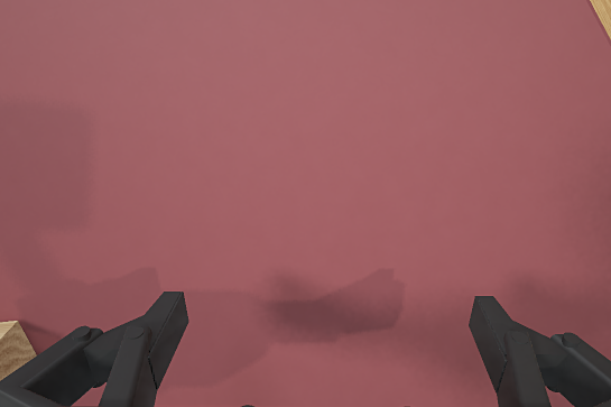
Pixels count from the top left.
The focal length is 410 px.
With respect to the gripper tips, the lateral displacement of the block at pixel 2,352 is 14.0 cm to the left.
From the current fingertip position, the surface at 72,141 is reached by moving 9.5 cm to the left, 4.8 cm up and 3.7 cm forward.
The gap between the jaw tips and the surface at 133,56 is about 10.9 cm.
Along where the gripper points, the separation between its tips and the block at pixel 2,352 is 1.8 cm.
